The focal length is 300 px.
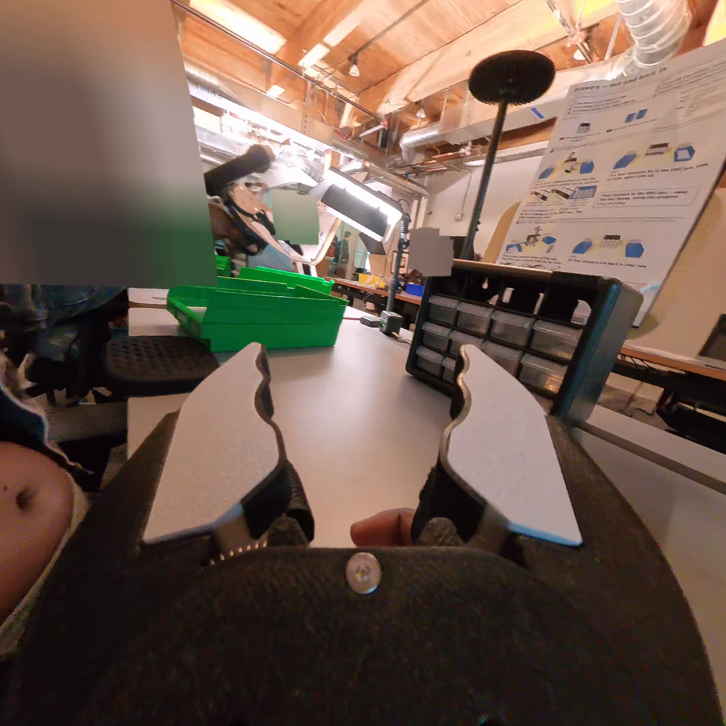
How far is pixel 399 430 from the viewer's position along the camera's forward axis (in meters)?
0.370

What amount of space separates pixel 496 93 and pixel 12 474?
224.6cm

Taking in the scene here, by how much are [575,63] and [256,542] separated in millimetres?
4803

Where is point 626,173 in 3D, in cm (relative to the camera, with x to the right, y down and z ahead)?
(44.0, -31.6, 50.9)

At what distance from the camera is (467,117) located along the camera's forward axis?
3.502m

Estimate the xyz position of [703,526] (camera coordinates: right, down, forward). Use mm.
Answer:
(330, 159, 295)

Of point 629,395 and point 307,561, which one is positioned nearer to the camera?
point 307,561

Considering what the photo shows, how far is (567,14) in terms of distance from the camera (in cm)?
247.6

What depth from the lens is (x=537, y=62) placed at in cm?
137.5

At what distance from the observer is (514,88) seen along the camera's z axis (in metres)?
1.539

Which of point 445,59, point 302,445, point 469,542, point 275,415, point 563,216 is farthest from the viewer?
point 445,59

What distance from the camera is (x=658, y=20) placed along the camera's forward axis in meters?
1.908

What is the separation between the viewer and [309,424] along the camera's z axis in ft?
1.126

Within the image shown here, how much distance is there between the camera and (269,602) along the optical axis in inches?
1.82

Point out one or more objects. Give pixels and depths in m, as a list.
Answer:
- grey table (353, 424): 0.361 m
- black drawer cabinet (522, 338): 0.419 m
- black stand (506, 78): 1.492 m
- instruction poster (628, 169): 0.510 m

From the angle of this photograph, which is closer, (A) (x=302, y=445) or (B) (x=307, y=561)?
(B) (x=307, y=561)

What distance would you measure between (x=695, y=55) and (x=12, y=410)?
3.189 ft

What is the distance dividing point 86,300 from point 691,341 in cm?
646.4
